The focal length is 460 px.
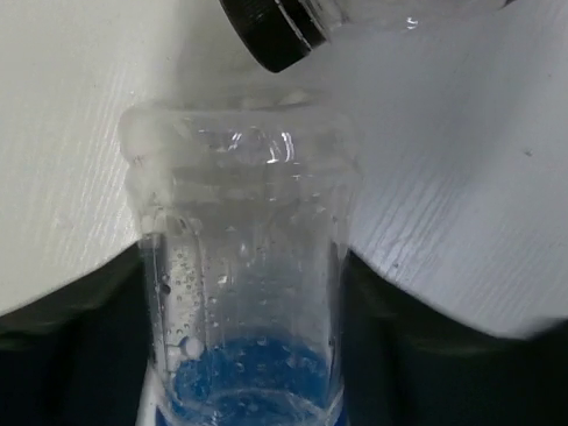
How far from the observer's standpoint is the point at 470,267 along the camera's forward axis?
0.571ft

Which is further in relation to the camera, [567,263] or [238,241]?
[567,263]

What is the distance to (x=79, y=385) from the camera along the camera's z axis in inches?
3.01

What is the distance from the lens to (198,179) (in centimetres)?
14.4

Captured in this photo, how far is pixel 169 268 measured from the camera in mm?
131

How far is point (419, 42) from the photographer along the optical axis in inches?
5.81

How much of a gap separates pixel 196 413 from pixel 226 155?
0.076m

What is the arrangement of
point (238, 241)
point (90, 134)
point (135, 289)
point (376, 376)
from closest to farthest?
point (376, 376)
point (135, 289)
point (238, 241)
point (90, 134)

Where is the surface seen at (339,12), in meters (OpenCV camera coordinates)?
(0.014, -0.052, 0.117)

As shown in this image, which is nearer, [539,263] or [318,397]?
[318,397]

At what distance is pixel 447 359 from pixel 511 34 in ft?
0.443

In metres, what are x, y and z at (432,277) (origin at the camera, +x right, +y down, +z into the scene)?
(0.056, 0.024, 0.175)

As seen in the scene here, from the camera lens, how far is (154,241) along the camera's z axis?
0.138m

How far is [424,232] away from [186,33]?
4.26 inches

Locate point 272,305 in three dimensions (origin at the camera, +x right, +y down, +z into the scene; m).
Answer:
(-0.003, 0.026, 0.129)

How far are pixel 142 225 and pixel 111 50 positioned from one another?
0.061 m

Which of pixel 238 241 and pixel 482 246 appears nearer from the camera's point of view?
pixel 238 241

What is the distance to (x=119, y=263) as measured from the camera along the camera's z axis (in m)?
0.113

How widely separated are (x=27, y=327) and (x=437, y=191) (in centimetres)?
13.5

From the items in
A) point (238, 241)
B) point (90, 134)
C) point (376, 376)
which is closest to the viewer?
point (376, 376)

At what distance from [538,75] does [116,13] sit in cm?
14.0

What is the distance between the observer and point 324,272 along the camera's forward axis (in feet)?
0.482

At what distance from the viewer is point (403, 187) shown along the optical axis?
6.44 inches
